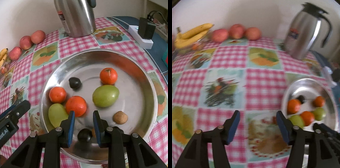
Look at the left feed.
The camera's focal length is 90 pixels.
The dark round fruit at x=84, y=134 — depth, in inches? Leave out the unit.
5.1
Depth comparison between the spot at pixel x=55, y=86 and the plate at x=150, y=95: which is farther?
spot at pixel x=55, y=86
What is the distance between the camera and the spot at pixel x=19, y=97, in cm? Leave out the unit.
22.3
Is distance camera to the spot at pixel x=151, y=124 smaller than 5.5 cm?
no
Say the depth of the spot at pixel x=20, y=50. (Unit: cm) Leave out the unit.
33.5
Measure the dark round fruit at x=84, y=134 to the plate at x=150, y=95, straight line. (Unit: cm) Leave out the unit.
14.3
